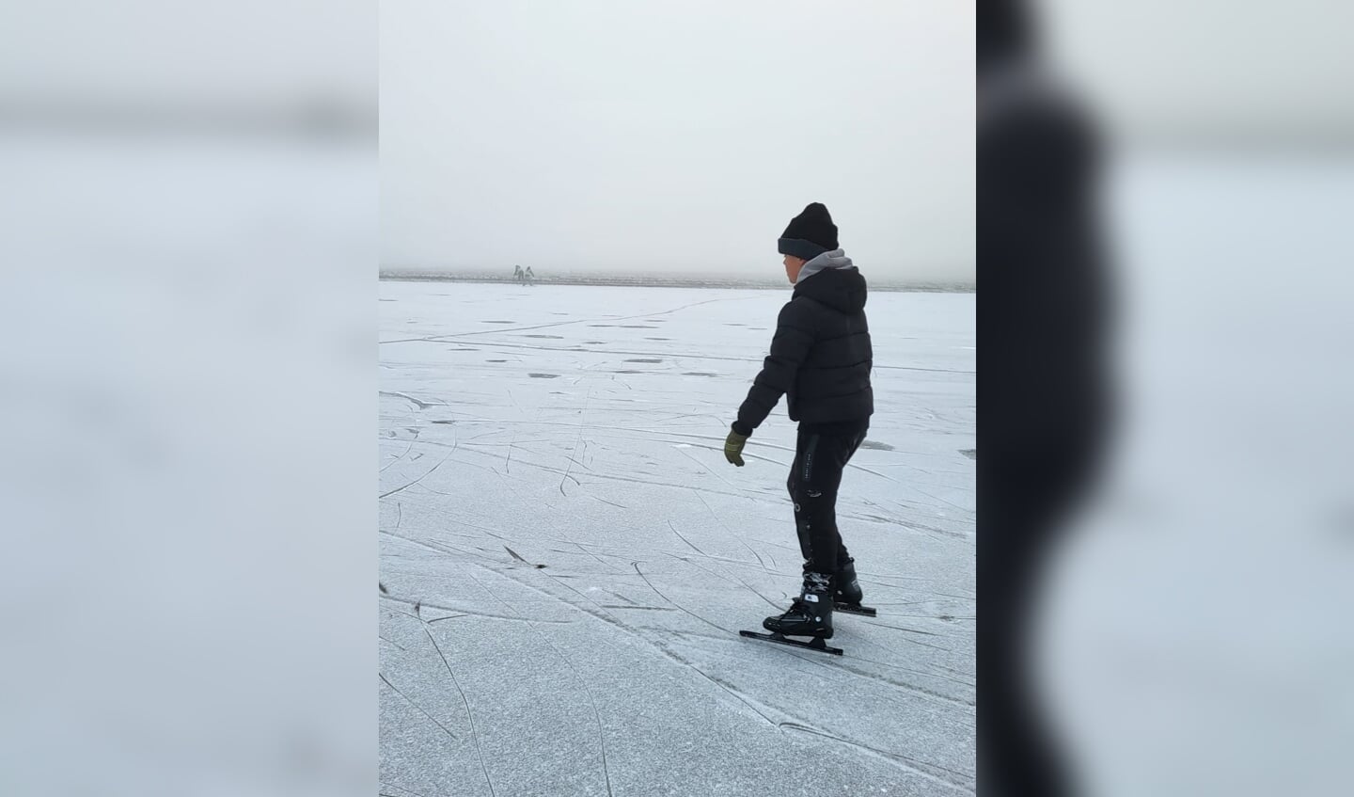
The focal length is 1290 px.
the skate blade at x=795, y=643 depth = 465 cm
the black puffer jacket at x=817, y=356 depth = 466 cm
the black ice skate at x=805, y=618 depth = 463 cm
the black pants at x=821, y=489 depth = 467 cm
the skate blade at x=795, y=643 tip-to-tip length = 37 cm
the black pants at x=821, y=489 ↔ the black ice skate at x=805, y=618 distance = 47 cm
